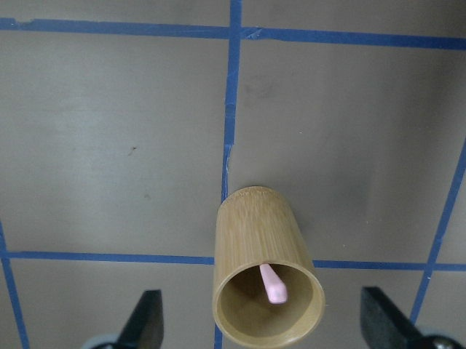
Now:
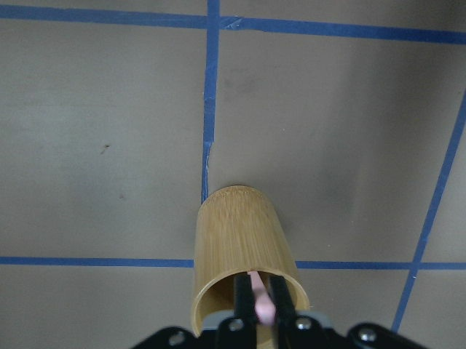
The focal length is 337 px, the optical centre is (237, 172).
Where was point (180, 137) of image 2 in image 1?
[203, 139]
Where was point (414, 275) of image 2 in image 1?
[429, 276]
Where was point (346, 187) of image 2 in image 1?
[361, 188]
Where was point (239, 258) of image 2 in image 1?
[259, 252]
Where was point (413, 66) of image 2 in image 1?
[426, 72]
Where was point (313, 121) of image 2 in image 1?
[329, 125]
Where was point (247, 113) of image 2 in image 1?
[265, 117]
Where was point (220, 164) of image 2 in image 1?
[240, 166]
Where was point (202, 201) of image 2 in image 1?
[222, 201]
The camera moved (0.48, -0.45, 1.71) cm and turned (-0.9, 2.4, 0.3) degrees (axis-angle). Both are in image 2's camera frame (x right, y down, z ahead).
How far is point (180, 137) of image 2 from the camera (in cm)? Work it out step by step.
Same point in image 1: (203, 139)
Lens distortion: small
Without the rotation = (203, 139) rotated by (0.9, -2.4, -0.3) degrees = (188, 134)
Disparity in x = 188 - 180 = 8 px, too small to triangulate
Estimated depth ≈ 31.1 cm
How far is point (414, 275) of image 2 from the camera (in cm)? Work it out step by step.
Same point in image 1: (429, 276)
Lens distortion: small
Without the rotation = (429, 276) rotated by (0.9, -2.4, -0.3) degrees = (410, 267)
Disparity in y = 267 - 275 = -8 px, too small to triangulate
Estimated depth ≈ 38.8 cm
